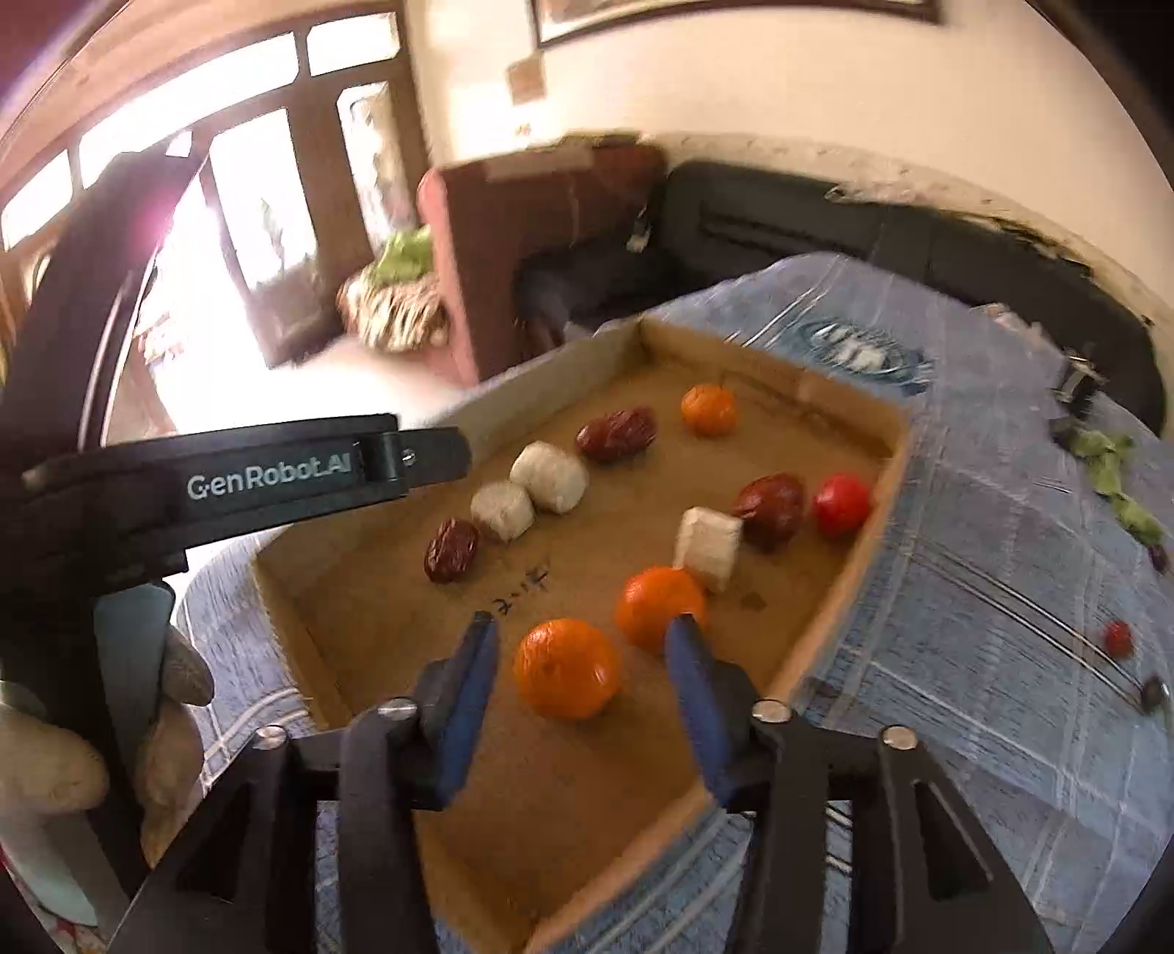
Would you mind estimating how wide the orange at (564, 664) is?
36 mm
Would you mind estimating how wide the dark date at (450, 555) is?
22 mm
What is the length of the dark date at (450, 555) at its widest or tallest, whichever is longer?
31 mm
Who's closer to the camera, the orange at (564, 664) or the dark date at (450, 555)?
The orange
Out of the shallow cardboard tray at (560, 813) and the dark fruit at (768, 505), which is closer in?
The shallow cardboard tray
